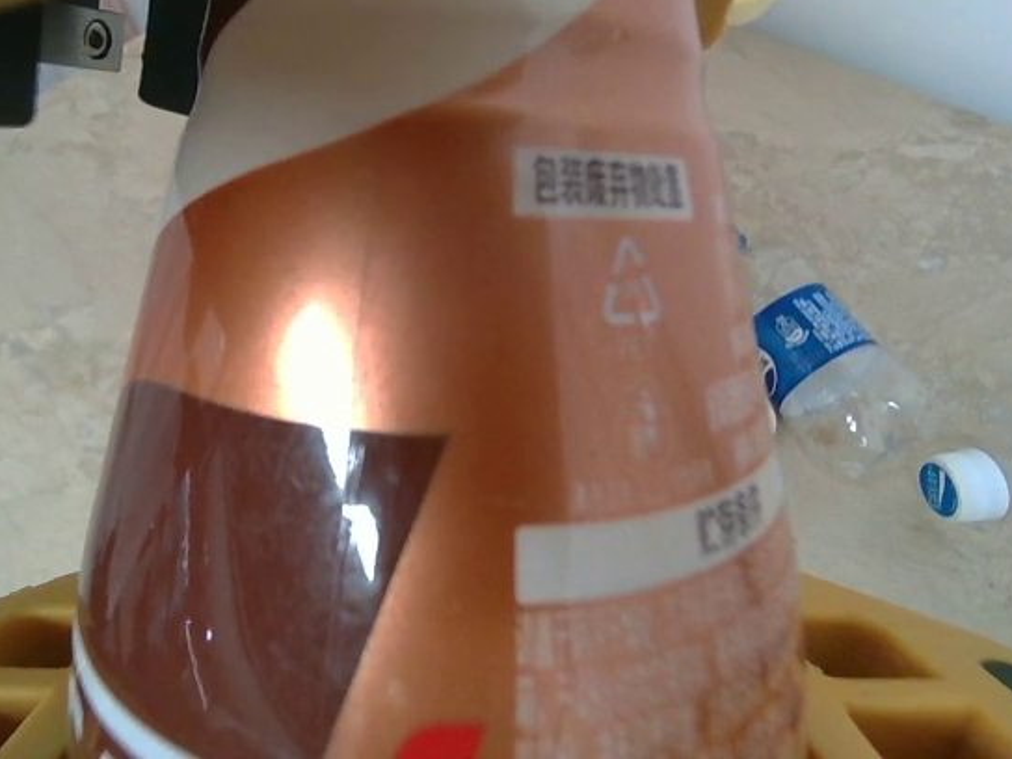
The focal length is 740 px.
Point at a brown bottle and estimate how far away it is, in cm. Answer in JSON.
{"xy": [443, 503], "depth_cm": 4.9}
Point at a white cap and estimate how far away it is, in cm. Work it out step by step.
Pixel: (964, 484)
Edge pixels: (964, 449), (964, 521)
Size in the image = 521 - 449 = 72 px
Actual size ≈ 3.2 cm
Depth = focal length * actual size / size in the image = 740 * 3.2 / 72 = 32.9 cm
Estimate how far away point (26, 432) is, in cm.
42.0
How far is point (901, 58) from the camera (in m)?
0.55
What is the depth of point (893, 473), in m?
0.37
